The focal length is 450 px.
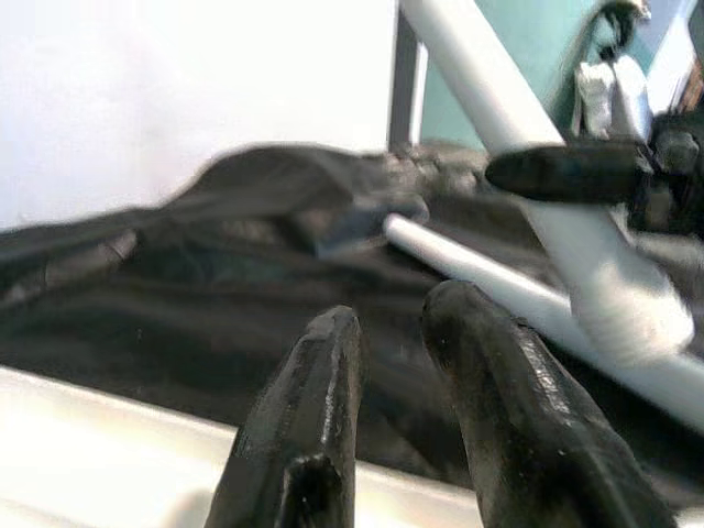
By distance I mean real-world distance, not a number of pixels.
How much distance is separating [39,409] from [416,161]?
55.7cm

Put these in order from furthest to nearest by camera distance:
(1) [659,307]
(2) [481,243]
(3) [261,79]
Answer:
(3) [261,79] > (2) [481,243] > (1) [659,307]

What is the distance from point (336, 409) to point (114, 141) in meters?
0.54

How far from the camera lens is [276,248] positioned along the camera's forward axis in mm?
398

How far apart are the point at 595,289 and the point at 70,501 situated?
26.1 centimetres

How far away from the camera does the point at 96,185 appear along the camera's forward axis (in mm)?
503

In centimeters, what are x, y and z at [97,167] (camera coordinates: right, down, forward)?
(-29.5, -10.7, 49.8)

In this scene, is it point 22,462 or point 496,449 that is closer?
point 496,449

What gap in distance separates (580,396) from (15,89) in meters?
0.54

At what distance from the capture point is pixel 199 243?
1.255 feet

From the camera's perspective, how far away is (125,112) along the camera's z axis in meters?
0.50

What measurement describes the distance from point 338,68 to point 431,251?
49.4 cm

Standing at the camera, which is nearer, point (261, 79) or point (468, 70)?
point (468, 70)

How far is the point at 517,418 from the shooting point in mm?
61

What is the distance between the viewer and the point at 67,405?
0.23 m

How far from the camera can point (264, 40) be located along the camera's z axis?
2.000 feet

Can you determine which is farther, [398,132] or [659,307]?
[398,132]

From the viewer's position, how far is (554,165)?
0.612 feet

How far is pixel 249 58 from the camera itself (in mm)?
601

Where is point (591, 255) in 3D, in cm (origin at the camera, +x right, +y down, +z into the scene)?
(10.7, -0.3, 20.2)

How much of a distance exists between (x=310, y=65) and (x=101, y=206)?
1.244ft

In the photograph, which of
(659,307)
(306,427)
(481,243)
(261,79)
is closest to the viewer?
(306,427)

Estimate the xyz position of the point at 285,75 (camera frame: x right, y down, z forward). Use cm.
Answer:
(-10.8, -27.9, 66.2)
